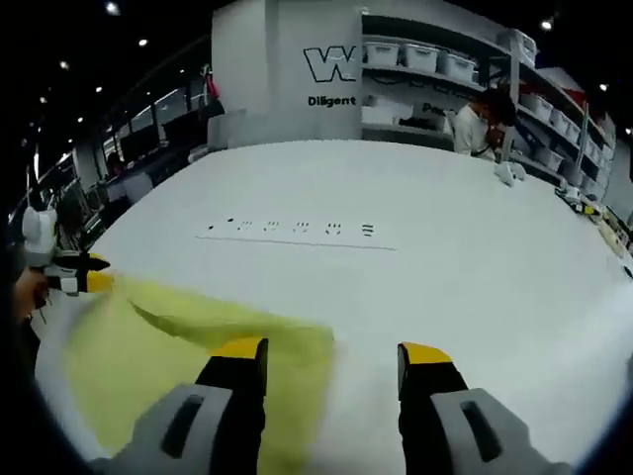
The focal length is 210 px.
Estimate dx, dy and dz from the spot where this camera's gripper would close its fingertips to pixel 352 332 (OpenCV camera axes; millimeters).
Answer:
(8, 12, 28)

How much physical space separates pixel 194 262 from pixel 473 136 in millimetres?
1402

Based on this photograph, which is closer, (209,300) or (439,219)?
(209,300)

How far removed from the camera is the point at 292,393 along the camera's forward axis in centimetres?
11.6

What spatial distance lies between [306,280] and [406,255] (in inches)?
4.44

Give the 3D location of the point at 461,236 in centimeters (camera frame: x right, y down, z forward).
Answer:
(18.2, -1.6, 24.3)

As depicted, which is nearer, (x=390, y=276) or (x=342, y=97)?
(x=390, y=276)

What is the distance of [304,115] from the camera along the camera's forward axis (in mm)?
768

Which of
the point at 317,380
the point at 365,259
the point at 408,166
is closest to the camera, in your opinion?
the point at 317,380

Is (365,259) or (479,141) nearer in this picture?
(365,259)

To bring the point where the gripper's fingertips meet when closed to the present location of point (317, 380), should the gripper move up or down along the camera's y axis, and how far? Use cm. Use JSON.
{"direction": "down", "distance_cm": 3.7}

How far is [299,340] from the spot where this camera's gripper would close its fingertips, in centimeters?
4.2

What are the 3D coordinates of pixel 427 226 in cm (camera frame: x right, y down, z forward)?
(13.6, -3.0, 26.2)

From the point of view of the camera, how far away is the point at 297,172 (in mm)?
437

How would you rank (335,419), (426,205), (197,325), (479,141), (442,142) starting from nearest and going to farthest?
(335,419)
(197,325)
(426,205)
(479,141)
(442,142)

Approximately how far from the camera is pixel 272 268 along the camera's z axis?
0.214m

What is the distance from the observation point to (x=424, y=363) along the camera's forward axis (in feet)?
0.251

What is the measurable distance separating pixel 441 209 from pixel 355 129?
2.146m

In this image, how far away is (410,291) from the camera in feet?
0.600

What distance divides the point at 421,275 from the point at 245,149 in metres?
0.793

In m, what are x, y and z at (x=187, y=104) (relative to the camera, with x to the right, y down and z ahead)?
(-2.212, -2.256, 2.123)

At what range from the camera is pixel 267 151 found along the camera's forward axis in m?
0.634

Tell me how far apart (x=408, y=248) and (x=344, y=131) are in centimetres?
225.3

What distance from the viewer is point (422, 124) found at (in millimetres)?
1477

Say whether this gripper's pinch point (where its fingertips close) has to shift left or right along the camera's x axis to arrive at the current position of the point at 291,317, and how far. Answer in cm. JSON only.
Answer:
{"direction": "left", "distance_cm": 4.3}

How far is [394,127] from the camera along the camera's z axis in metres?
1.454

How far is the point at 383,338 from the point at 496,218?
0.312 m
